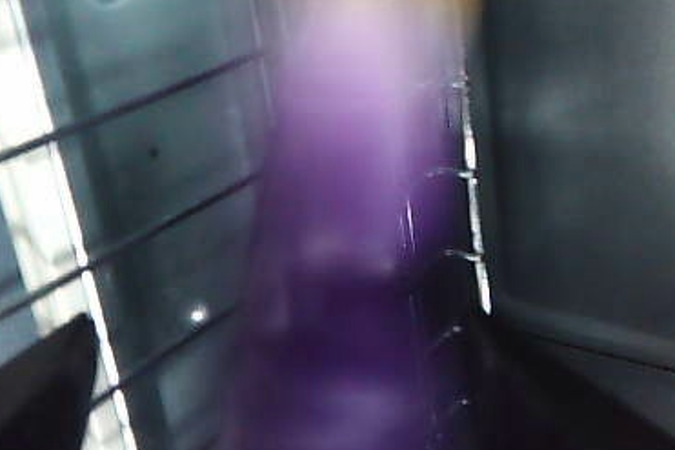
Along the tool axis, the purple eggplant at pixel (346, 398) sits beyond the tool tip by 19 millimeters.
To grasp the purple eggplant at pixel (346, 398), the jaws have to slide right.
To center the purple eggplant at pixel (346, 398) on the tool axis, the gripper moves 12 millimeters to the right and 27 millimeters down.
